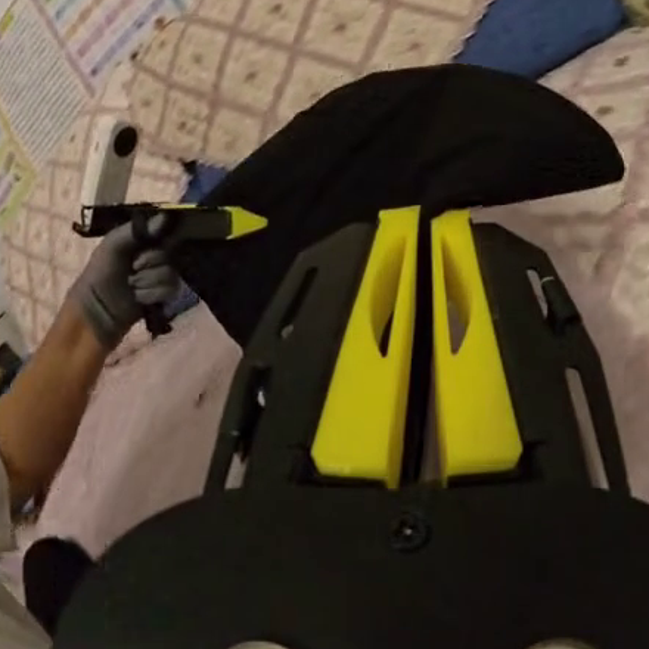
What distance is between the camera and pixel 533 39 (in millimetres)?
851

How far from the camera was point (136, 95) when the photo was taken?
1433 mm

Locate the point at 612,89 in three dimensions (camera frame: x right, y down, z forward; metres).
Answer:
(0.654, -0.529, 0.693)

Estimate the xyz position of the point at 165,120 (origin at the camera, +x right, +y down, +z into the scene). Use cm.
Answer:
(-62.5, -70.1, 139.9)

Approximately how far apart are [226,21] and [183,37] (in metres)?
0.197

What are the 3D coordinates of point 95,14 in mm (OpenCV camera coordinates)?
(-1320, -1446, 1651)

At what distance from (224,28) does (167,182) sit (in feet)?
1.978

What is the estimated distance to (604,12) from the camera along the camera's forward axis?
78.1 centimetres

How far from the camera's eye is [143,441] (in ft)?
3.784

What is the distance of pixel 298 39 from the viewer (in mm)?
1073

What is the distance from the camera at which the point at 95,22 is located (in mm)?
1683

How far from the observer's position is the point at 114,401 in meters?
1.581

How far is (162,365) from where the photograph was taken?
4.797 ft

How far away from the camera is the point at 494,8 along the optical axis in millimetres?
844
